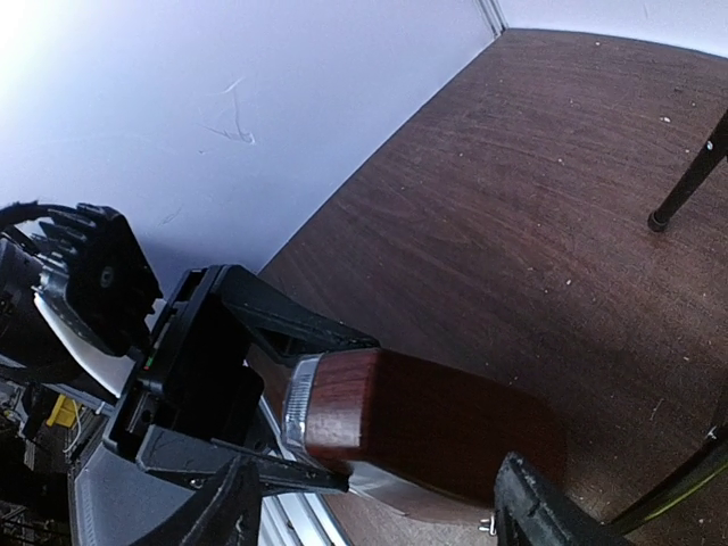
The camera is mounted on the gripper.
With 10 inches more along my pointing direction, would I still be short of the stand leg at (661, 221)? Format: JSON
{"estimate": false}
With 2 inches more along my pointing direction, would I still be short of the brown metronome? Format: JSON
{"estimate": false}
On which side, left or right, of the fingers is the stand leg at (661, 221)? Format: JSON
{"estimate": "right"}
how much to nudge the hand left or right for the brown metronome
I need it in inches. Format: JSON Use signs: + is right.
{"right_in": 0.6}
